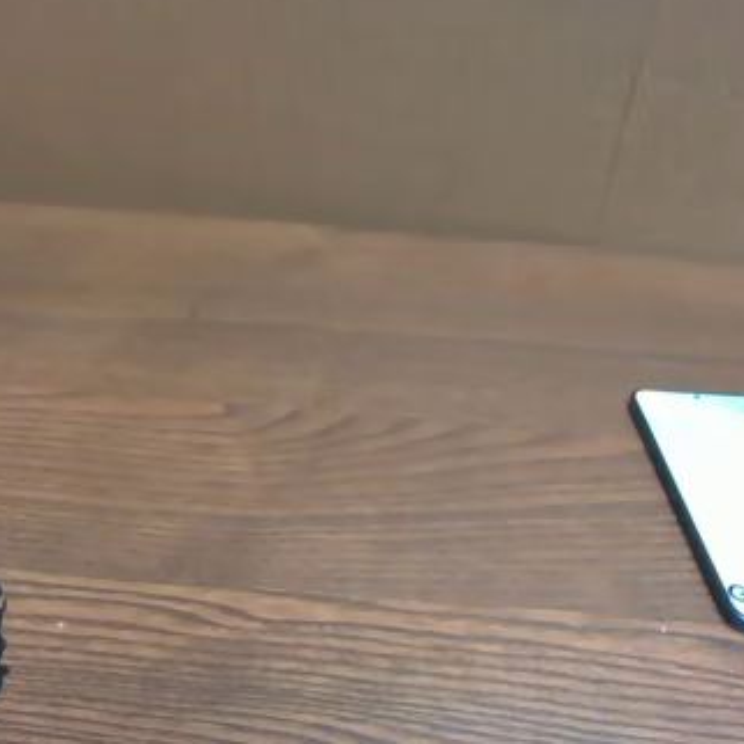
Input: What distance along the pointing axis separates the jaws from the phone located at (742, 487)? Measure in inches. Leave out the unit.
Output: 8.6
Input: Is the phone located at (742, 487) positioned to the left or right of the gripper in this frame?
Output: right
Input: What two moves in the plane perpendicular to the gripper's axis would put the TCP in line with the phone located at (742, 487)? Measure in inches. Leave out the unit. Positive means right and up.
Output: (7.2, -6.1)
